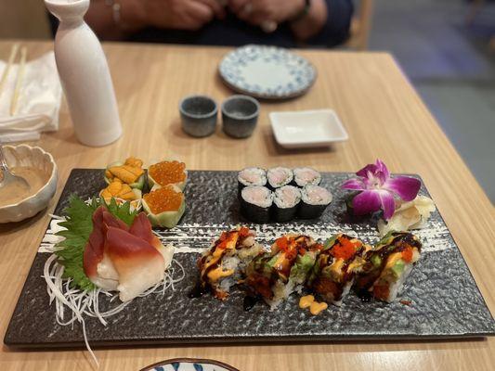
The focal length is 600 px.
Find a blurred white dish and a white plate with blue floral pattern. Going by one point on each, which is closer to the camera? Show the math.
Blurred white dish: at (307, 128), depth ≈ 68.7 cm
White plate with blue floral pattern: at (267, 72), depth ≈ 77.1 cm
Depths: 68.7 < 77.1
Answer: blurred white dish
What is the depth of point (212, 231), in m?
0.555
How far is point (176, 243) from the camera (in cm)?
54.0
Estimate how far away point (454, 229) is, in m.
0.583
